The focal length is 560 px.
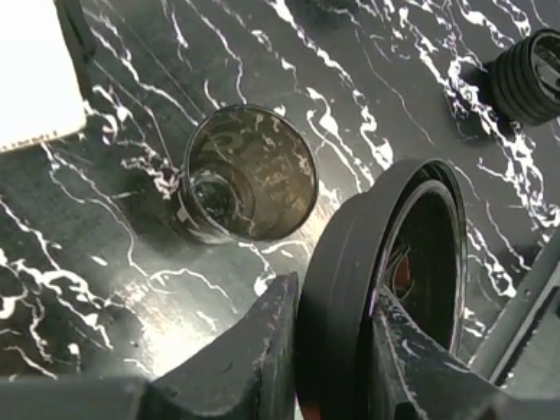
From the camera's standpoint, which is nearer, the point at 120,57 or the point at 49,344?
the point at 49,344

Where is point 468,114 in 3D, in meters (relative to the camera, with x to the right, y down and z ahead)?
(0.197, -0.100, 0.572)

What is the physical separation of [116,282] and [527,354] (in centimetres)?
39.7

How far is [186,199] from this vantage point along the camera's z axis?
356 mm

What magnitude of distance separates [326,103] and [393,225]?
388 mm

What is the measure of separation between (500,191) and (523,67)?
0.13 m

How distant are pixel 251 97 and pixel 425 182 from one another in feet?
1.12

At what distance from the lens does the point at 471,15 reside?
60.4 cm

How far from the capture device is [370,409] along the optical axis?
0.392 feet

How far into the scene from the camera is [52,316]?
1.243 ft

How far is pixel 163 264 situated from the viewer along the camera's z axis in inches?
16.32

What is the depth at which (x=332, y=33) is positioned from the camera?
1.701 ft

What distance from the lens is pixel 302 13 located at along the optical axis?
20.03 inches

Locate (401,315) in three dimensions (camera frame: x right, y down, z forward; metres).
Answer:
(0.025, 0.021, 0.112)

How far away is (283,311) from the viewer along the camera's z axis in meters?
0.12

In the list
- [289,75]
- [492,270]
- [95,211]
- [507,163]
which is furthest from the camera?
[507,163]

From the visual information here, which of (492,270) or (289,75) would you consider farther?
(492,270)

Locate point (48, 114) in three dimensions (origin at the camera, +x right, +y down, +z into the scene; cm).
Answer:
(-15.0, -6.2, 38.7)

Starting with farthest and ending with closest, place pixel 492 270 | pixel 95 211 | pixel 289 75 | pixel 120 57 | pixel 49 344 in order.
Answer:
pixel 492 270
pixel 289 75
pixel 120 57
pixel 95 211
pixel 49 344

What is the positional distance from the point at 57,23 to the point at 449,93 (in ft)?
1.21

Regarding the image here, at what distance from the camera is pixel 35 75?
373mm

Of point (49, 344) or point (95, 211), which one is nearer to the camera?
point (49, 344)

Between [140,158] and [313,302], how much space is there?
1.068 ft
